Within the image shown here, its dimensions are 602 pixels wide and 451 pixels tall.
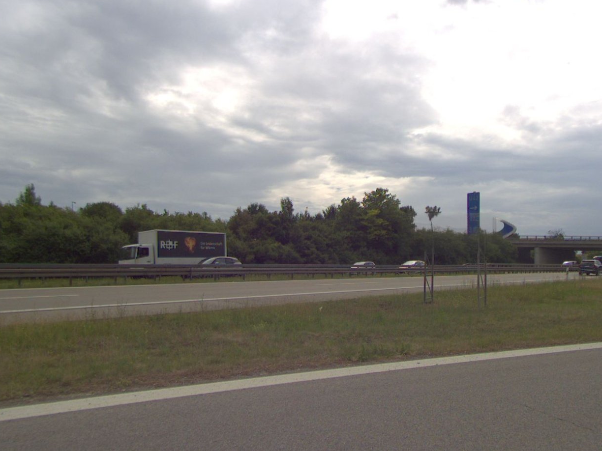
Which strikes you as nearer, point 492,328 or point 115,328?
point 115,328

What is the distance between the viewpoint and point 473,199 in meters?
15.0

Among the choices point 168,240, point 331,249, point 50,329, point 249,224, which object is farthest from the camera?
point 331,249

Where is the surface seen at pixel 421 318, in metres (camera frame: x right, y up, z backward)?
(2.76, -2.05, -10.97)

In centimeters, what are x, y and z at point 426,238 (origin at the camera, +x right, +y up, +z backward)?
(414, -42, -1594)

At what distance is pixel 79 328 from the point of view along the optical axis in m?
8.45

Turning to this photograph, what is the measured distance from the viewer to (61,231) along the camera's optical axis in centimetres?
3832

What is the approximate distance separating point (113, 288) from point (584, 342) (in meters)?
15.1

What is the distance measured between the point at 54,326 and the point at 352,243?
206 ft

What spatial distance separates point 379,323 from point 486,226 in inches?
238

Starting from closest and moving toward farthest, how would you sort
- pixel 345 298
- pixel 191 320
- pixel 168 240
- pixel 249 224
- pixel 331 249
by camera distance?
pixel 191 320 < pixel 345 298 < pixel 168 240 < pixel 249 224 < pixel 331 249

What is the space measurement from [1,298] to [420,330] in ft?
37.1

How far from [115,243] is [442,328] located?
37.0 m

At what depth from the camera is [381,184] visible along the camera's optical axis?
3000 inches

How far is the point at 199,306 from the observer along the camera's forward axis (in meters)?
11.3

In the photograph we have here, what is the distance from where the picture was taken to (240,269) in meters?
27.9

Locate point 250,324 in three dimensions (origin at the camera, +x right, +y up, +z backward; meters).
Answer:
(-1.02, -1.92, -9.74)

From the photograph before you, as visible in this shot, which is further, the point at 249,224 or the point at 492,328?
the point at 249,224

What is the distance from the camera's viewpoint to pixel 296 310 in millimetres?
12280

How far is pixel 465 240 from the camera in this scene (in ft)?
49.0

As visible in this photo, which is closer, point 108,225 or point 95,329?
point 95,329

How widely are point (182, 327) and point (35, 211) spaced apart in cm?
3968

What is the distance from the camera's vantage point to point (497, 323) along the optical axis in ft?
33.2
